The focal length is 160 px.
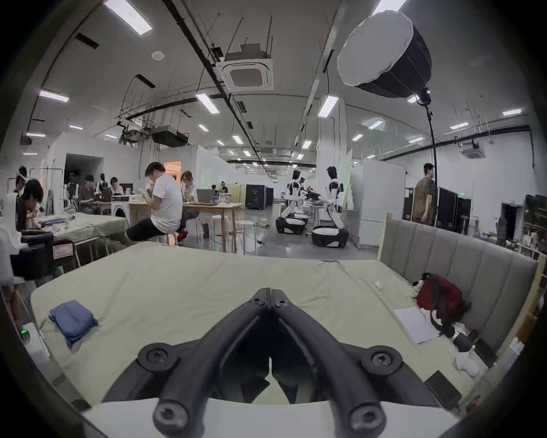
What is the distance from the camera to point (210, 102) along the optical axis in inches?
133.36

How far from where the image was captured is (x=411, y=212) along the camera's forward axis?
333.4 cm

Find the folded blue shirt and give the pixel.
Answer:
[71, 322]

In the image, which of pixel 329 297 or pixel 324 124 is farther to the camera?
pixel 324 124

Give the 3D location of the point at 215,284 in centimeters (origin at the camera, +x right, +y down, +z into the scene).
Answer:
(-27.7, 31.3, 70.9)

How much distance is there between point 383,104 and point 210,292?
750.7cm

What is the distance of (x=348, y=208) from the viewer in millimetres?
3321

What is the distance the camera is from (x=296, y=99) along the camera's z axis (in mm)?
5358

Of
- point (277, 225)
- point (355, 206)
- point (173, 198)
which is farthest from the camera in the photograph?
point (277, 225)

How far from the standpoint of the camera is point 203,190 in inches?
86.61

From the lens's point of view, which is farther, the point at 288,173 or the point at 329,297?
the point at 288,173

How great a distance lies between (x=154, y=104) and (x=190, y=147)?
2.648 meters

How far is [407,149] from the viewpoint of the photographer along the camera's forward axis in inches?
215.61

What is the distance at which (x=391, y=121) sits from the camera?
17.038 ft

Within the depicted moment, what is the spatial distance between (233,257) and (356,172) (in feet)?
10.685

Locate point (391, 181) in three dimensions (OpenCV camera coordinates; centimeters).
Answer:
(235.9, -75.1, 262.4)

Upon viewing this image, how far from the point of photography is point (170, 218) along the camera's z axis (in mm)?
1523

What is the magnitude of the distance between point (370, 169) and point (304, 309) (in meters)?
3.054
